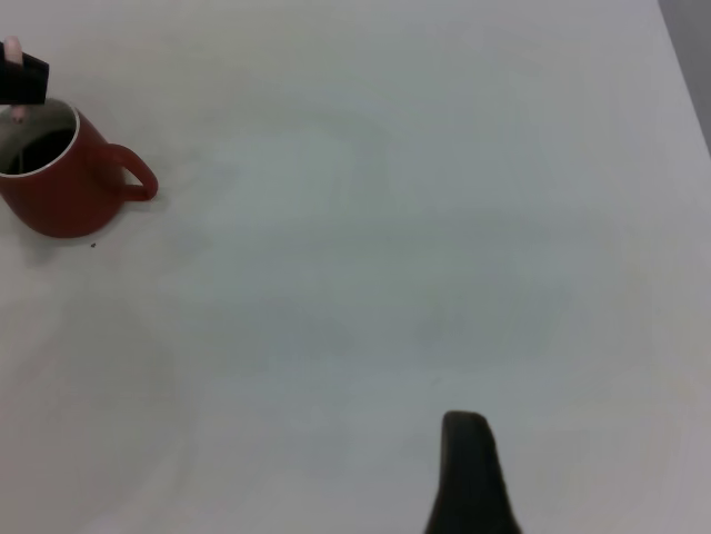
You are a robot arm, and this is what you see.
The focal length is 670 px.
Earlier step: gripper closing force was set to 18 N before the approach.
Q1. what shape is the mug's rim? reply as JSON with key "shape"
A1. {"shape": "round"}

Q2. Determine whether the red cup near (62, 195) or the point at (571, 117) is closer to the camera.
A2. the red cup near (62, 195)

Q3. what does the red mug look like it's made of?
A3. glazed ceramic

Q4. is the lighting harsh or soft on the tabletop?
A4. The lighting is soft and diffuse, with only faint shadows on the tabletop.

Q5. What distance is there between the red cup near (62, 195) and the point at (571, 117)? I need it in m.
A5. 0.447 m

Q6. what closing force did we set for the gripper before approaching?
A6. 18 N

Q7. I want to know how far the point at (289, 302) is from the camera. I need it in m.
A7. 0.545 m

